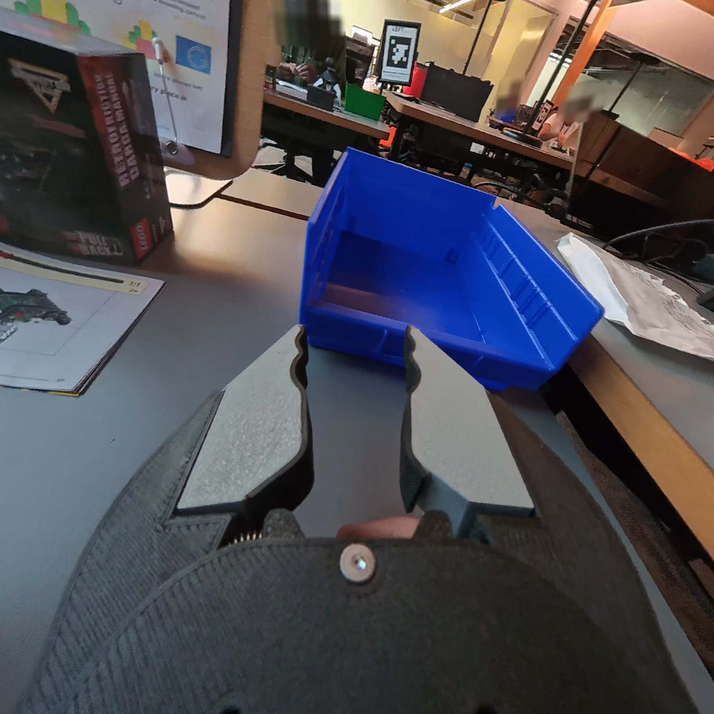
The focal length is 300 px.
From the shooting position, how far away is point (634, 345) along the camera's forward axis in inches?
10.25

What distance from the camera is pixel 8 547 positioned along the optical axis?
124 millimetres

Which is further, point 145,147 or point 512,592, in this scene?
point 145,147

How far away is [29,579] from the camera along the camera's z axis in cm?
11.9

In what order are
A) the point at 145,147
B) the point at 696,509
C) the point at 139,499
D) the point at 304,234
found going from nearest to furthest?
the point at 139,499, the point at 696,509, the point at 145,147, the point at 304,234

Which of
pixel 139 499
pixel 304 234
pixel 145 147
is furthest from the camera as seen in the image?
pixel 304 234

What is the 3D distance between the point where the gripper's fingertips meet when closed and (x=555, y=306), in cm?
19.6

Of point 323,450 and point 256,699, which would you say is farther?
point 323,450

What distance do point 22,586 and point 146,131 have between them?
1.026ft

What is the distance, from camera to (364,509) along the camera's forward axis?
173 mm

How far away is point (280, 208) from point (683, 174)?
2.529ft

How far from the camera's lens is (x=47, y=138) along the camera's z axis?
19.9cm

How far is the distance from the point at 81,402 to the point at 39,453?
32 millimetres

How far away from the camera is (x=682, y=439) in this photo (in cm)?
18.6

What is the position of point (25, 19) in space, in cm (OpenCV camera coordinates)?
(-22.5, -23.0, 20.4)

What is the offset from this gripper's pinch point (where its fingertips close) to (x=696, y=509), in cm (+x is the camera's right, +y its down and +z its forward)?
(19.8, 10.3, 2.2)

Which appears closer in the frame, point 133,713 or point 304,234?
point 133,713

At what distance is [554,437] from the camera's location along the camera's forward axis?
0.256m

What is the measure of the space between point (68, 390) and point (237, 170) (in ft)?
0.903

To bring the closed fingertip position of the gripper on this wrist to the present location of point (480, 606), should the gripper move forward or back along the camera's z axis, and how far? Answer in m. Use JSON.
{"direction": "back", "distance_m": 0.108}

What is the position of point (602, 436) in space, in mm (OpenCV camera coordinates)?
(210, 68, 256)

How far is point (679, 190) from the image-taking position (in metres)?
0.580

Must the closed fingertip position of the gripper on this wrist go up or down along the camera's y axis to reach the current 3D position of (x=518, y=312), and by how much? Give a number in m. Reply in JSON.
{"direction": "up", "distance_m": 0.029}

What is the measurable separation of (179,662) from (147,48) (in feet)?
1.466

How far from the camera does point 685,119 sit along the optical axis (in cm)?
470.6

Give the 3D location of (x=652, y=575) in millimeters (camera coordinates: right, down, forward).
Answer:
(908, 672, 920)
